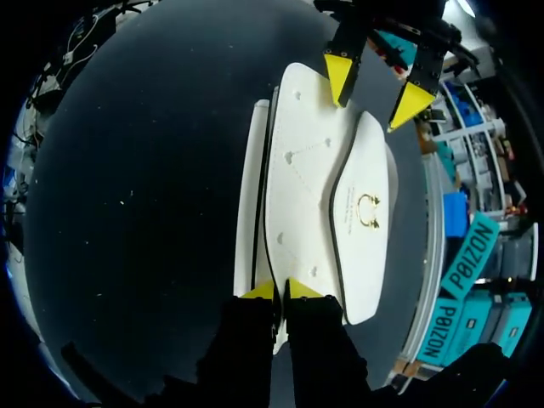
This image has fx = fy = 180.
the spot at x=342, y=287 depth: 12.4cm.
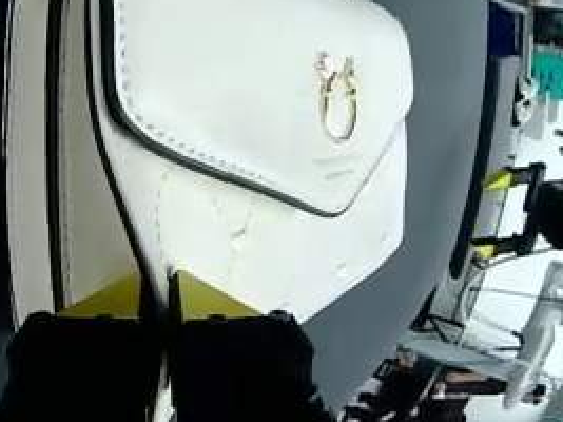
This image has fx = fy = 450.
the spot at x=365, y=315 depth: 49.5cm.
